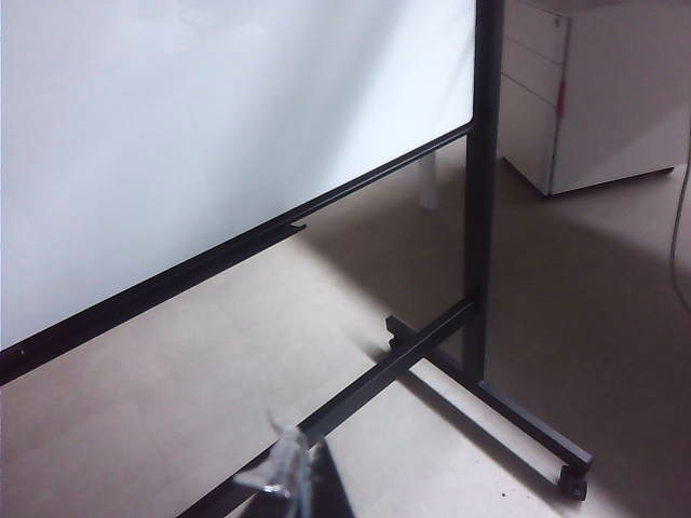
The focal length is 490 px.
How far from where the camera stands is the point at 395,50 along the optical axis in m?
0.55

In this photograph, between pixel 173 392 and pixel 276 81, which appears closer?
pixel 276 81

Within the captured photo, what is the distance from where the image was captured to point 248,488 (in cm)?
69.2

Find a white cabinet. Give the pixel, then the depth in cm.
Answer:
[583, 98], 156.2 cm

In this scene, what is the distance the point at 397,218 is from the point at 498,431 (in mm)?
932

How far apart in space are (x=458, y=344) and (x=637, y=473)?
1.516ft

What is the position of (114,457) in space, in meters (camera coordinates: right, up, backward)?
(-0.560, -0.460, -1.151)

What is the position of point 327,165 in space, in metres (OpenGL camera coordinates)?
(-0.031, 0.108, -0.557)

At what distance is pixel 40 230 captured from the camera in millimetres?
395

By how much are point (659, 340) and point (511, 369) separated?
37.3 cm

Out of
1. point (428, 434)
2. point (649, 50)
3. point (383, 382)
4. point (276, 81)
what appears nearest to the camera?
point (276, 81)

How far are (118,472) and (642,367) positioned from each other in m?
1.23

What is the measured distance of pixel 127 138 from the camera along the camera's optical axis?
1.337 ft

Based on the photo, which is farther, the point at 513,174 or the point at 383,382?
the point at 513,174

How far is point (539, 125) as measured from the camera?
170.6 centimetres

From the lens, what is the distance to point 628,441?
1005 mm

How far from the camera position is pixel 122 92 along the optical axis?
39.0cm

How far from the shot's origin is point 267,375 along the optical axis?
1.29 metres

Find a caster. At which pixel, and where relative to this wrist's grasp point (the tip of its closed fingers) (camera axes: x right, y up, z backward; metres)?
[572,481], offset (0.407, -0.367, -0.804)
